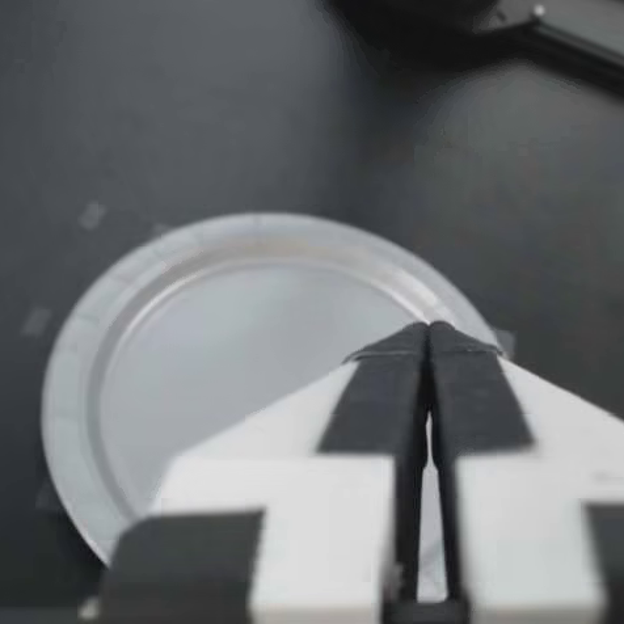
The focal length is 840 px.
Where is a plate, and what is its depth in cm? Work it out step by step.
Pixel: (139, 324)
Endpoints: (45, 448), (400, 248)
Size in pixels = sqrt((400 - 45)**2 + (448 - 248)**2) = 407 px
Physical size ~ 23.4 cm
Distance = focal length * physical size / size in pixels = 840 * 23.4 / 407 = 48.3 cm
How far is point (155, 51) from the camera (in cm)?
57.8
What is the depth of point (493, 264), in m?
0.573
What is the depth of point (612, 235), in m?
0.628
